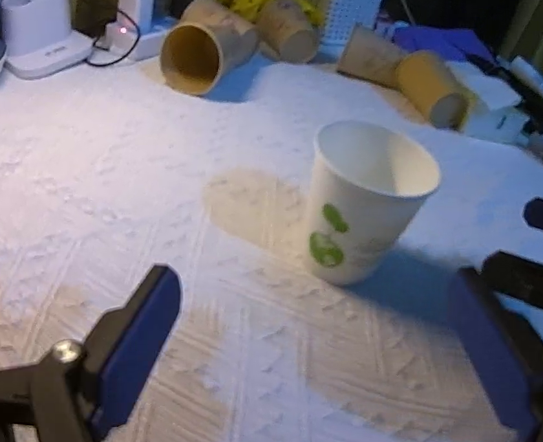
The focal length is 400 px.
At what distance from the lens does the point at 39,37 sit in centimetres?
35.0

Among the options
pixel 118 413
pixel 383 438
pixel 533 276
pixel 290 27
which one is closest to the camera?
pixel 118 413

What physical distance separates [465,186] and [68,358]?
0.356m

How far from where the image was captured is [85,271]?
206mm

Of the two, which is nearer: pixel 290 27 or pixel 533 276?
pixel 533 276

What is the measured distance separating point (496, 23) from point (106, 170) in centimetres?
115.7

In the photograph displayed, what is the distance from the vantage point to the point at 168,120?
33.4 centimetres

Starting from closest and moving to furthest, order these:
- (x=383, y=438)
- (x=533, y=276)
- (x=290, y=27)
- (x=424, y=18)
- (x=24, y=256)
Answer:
(x=533, y=276) → (x=383, y=438) → (x=24, y=256) → (x=290, y=27) → (x=424, y=18)

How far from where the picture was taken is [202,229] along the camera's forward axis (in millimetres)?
251

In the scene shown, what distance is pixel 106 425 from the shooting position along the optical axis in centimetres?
7.2

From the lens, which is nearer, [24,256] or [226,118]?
[24,256]

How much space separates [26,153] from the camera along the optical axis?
26.1cm

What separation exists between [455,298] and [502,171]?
0.340 m

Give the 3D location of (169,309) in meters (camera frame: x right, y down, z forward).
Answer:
(-0.030, 0.027, 0.114)

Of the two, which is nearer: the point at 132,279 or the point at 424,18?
the point at 132,279

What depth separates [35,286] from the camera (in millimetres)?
189

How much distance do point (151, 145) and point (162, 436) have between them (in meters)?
0.219

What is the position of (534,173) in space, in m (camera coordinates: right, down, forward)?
(0.306, -0.048, 0.388)

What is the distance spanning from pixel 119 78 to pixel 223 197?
0.667ft

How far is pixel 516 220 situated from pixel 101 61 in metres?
0.464

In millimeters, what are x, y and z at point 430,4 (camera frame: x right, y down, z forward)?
(486, -661, 1021)

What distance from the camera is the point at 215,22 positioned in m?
0.409

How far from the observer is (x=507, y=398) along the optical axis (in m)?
0.073
